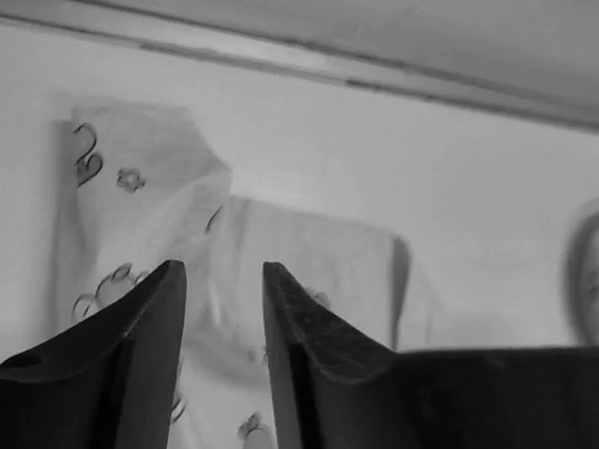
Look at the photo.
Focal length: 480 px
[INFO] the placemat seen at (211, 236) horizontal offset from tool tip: Left by 0.5 inches.
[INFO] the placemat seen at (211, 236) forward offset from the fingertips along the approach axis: 5.2 inches.
